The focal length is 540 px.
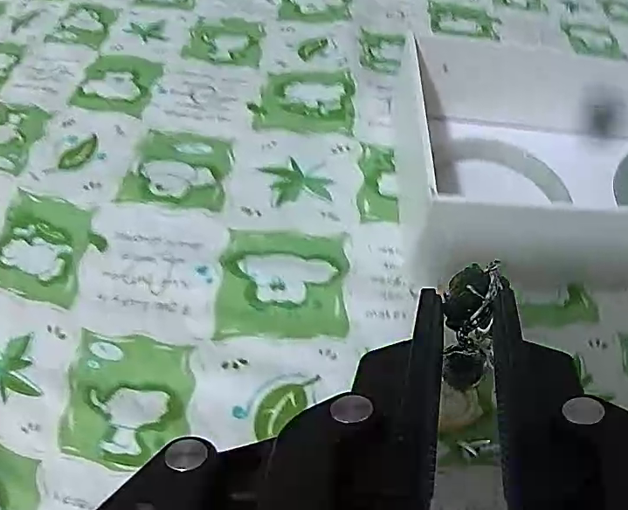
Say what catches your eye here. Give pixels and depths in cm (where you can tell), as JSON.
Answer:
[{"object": "white box", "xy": [604, 233], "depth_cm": 16.1}, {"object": "dark beaded chain", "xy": [470, 290]}]

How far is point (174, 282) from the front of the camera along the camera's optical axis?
18.1cm

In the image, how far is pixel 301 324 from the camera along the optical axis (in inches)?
6.89

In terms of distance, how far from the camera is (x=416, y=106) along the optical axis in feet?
0.580

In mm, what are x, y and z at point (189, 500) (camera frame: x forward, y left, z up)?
(66, 18, -33)

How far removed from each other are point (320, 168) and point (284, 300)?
0.063 meters

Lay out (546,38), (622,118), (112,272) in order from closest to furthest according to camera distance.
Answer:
(112,272) < (622,118) < (546,38)

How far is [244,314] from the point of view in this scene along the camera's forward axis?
0.176m

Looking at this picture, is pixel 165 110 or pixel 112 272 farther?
pixel 165 110

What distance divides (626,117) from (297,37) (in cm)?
17.9

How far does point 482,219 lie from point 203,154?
0.392 ft

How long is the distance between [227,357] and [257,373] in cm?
1.1

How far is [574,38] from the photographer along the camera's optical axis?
0.986 feet

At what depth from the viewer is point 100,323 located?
17.0cm

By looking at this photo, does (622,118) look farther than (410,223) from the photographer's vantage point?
Yes

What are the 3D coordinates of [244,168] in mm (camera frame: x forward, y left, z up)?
(214, 29, 34)

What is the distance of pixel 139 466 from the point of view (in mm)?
145

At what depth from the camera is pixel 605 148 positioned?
0.234 meters
